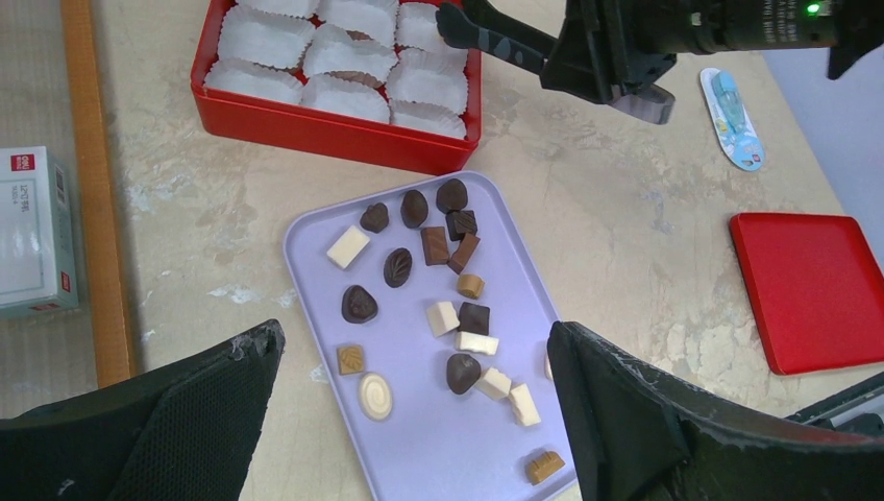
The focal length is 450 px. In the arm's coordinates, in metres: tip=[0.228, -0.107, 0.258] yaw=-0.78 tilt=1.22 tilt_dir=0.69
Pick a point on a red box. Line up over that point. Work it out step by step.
Red box: at (241, 117)
Going straight down, the gripper lands at: (351, 388)
Error right in the picture ≈ -0.115 m
Error up in the picture ≈ 0.213 m
Picture right, in the arm's axes = (cos(yaw), sin(yaw)) = (cos(-0.78), sin(-0.78)) = (0.711, -0.703)
Picture up, in the arm's axes = (-sin(yaw), cos(yaw)) = (0.703, 0.711)
Move = error right × picture right + error up × picture up = -0.115 × (0.711, -0.703) + 0.213 × (0.703, 0.711) = (0.068, 0.232) m
Target = tip + move = (0.228, -0.107) + (0.068, 0.232) = (0.296, 0.125) m
Length of the move = √(0.068² + 0.232²) = 0.242 m
Lined up to begin with (within 0.02 m)? 0.242 ≥ 0.02, so no
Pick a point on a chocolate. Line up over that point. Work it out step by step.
Chocolate: at (397, 266)
Going straight down, the gripper lands at: (351, 388)
Error right in the picture ≈ 0.030 m
Error up in the picture ≈ 0.104 m
Picture right, in the arm's axes = (cos(yaw), sin(yaw)) = (cos(-0.78), sin(-0.78)) = (0.711, -0.703)
Picture up, in the arm's axes = (-sin(yaw), cos(yaw)) = (0.703, 0.711)
Move = error right × picture right + error up × picture up = 0.030 × (0.711, -0.703) + 0.104 × (0.703, 0.711) = (0.094, 0.053) m
Target = tip + move = (0.228, -0.107) + (0.094, 0.053) = (0.322, -0.054) m
Length of the move = √(0.094² + 0.053²) = 0.108 m
Lined up to begin with (within 0.02 m)? 0.108 ≥ 0.02, so no
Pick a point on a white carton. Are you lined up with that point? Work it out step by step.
White carton: at (38, 273)
Going straight down, the gripper lands at: (351, 388)
Error right in the picture ≈ -0.209 m
Error up in the picture ≈ 0.059 m
Picture right, in the arm's axes = (cos(yaw), sin(yaw)) = (cos(-0.78), sin(-0.78)) = (0.711, -0.703)
Picture up, in the arm's axes = (-sin(yaw), cos(yaw)) = (0.703, 0.711)
Move = error right × picture right + error up × picture up = -0.209 × (0.711, -0.703) + 0.059 × (0.703, 0.711) = (-0.107, 0.189) m
Target = tip + move = (0.228, -0.107) + (-0.107, 0.189) = (0.121, 0.082) m
Length of the move = √((-0.107)² + 0.189²) = 0.217 m
Lined up (within 0.02 m)? 0.217 ≥ 0.02, so no
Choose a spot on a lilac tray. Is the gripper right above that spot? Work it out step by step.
Lilac tray: at (449, 451)
Going straight down, the gripper lands at: (351, 388)
Error right in the picture ≈ 0.085 m
Error up in the picture ≈ -0.048 m
Picture right, in the arm's axes = (cos(yaw), sin(yaw)) = (cos(-0.78), sin(-0.78)) = (0.711, -0.703)
Picture up, in the arm's axes = (-sin(yaw), cos(yaw)) = (0.703, 0.711)
Move = error right × picture right + error up × picture up = 0.085 × (0.711, -0.703) + (-0.048) × (0.703, 0.711) = (0.027, -0.094) m
Target = tip + move = (0.228, -0.107) + (0.027, -0.094) = (0.255, -0.201) m
Length of the move = √(0.027² + (-0.094)²) = 0.098 m
Lined up (within 0.02 m)? 0.098 ≥ 0.02, so no
